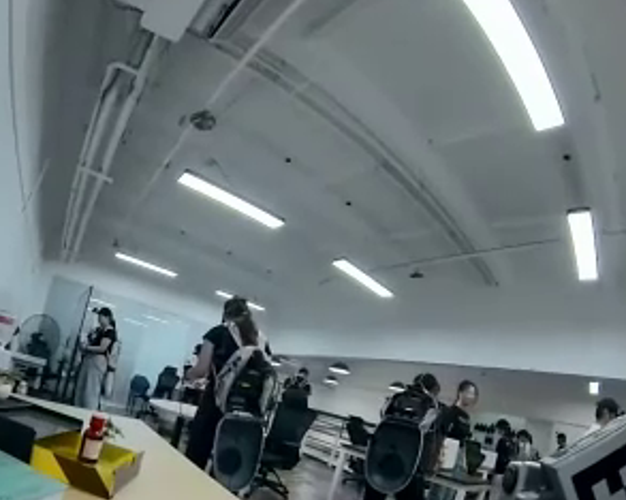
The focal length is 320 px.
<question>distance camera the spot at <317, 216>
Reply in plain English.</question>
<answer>Maybe 5.10 m.</answer>
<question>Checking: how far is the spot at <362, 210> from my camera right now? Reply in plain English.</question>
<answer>The camera is 4.77 m from the spot at <362, 210>.</answer>
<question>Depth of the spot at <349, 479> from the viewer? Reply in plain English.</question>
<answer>I'd say 4.62 m.</answer>
